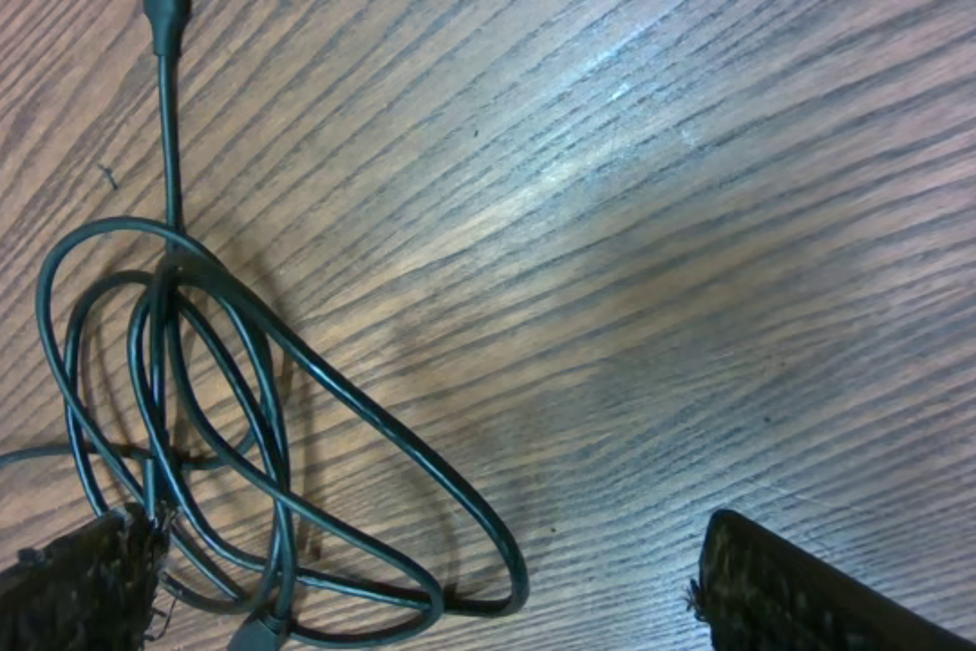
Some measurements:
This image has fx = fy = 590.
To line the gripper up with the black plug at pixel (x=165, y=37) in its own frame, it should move 0.088 m left and 0.077 m up.
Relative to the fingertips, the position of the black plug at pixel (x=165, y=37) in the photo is higher.
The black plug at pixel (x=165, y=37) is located 0.177 m from the end effector's fingertips.
